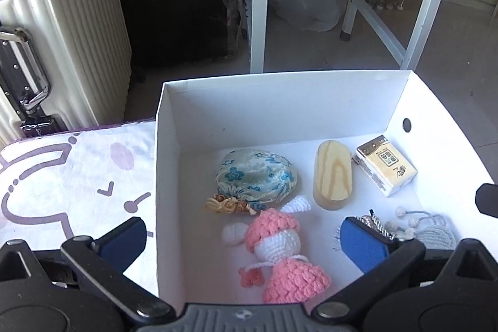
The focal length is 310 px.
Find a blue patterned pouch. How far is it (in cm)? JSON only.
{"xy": [254, 180], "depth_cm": 32.7}
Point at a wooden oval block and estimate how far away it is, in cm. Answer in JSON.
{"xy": [333, 169], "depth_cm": 34.7}
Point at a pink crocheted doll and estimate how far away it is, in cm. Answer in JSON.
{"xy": [272, 235], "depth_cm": 26.4}
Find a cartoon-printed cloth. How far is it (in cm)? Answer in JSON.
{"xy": [59, 187], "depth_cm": 31.7}
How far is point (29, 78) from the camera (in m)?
0.311
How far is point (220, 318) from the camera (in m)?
0.057
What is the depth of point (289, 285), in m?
0.233
